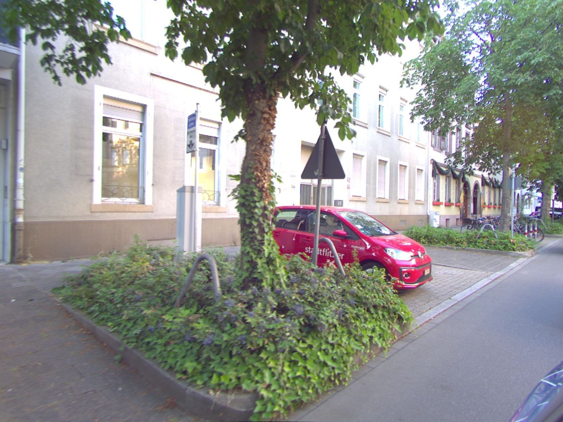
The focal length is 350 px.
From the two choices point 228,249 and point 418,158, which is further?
point 418,158

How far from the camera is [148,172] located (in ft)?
28.9

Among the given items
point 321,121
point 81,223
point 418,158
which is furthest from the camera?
point 418,158

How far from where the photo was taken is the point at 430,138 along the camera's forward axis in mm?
22870

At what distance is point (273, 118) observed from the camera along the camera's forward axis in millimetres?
3731

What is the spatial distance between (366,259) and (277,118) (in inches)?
135

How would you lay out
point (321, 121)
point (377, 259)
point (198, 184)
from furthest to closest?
point (198, 184), point (377, 259), point (321, 121)

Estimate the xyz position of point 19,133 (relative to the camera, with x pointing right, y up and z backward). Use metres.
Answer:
(-5.17, 1.47, -6.74)

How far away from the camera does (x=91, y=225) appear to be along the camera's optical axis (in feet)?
25.5

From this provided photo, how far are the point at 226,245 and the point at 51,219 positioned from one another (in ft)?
15.3

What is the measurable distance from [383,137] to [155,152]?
12.6 meters

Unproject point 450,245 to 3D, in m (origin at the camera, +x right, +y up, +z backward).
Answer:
(6.17, -1.20, -12.93)

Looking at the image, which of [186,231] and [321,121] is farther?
[186,231]

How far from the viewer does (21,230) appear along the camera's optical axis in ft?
22.2

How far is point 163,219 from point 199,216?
9.12 feet

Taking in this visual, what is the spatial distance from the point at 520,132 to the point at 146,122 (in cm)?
1550

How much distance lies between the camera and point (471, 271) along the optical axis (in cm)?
842

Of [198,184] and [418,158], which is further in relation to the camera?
[418,158]

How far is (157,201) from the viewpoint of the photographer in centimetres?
901

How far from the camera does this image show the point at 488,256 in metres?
11.0

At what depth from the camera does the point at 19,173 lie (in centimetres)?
675

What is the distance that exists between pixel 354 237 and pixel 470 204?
2877 cm

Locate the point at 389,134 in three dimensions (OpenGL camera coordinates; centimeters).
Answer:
(568, 391, -1857)
